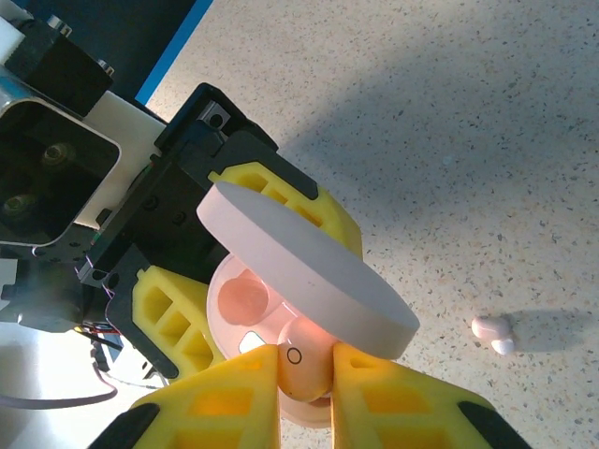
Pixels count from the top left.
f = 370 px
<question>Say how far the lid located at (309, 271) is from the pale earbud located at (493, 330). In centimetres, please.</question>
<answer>A straight line from the lid located at (309, 271) to the pale earbud located at (493, 330) would be 20.7 centimeters long.</answer>
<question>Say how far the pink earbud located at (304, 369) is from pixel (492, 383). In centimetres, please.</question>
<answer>A straight line from the pink earbud located at (304, 369) to pixel (492, 383) would be 20.1 centimeters long.</answer>
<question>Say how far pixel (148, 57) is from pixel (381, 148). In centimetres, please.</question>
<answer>A straight line from pixel (148, 57) to pixel (381, 148) would be 47.7 centimeters long.</answer>
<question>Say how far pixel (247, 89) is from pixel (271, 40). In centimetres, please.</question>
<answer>A straight line from pixel (247, 89) to pixel (271, 40) would be 6.6 centimeters long.</answer>
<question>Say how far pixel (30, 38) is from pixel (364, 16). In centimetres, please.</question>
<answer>A straight line from pixel (30, 38) to pixel (364, 16) would be 35.0 centimeters long.</answer>
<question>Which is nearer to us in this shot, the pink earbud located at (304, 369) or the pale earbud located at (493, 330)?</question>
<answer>The pink earbud located at (304, 369) and the pale earbud located at (493, 330) differ in depth, and the closer of them is the pink earbud.</answer>
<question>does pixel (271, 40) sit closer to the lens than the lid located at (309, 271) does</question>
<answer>No.</answer>
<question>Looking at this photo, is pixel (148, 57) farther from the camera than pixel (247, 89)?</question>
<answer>Yes.</answer>
